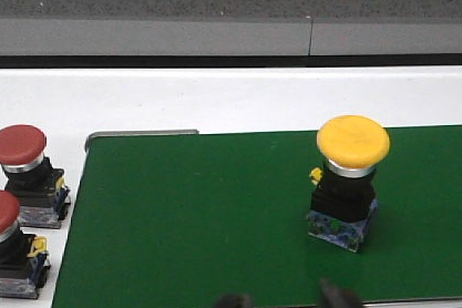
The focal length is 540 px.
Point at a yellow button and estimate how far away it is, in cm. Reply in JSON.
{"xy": [353, 142], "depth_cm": 28.2}
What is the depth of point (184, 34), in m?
0.547
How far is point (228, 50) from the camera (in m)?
0.567
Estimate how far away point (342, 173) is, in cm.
28.7
